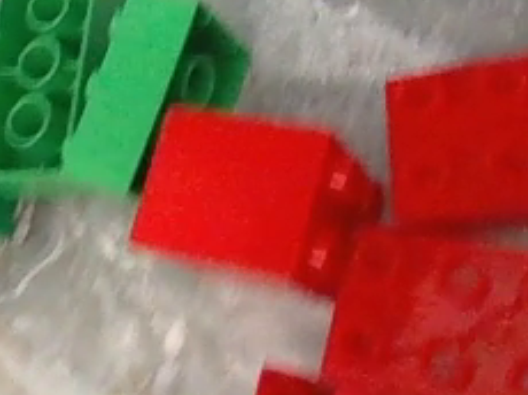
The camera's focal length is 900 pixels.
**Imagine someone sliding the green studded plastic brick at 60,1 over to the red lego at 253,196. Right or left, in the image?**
right

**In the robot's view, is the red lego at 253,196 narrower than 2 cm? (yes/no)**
no

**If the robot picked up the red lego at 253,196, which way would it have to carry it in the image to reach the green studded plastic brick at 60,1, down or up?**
up

